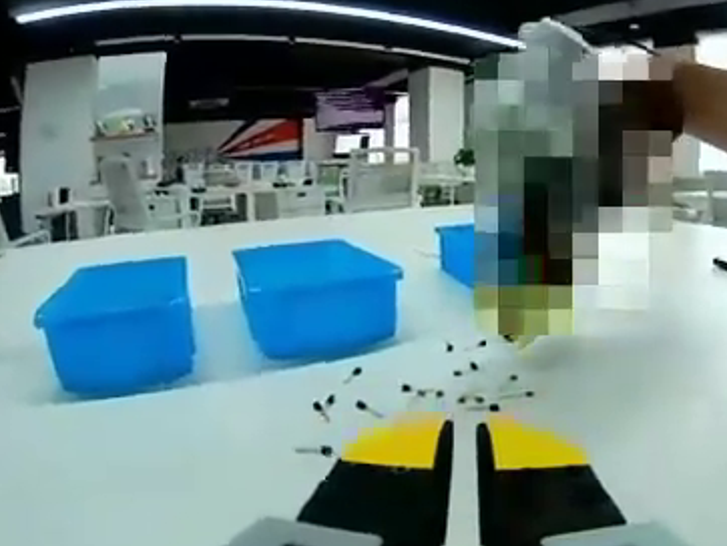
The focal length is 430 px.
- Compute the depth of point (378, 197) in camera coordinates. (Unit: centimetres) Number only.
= 318.3
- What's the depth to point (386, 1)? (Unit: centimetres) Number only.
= 351.0
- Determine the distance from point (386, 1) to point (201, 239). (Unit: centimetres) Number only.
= 372.5
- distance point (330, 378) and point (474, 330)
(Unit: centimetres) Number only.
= 13.3
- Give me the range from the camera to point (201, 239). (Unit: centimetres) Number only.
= 84.9
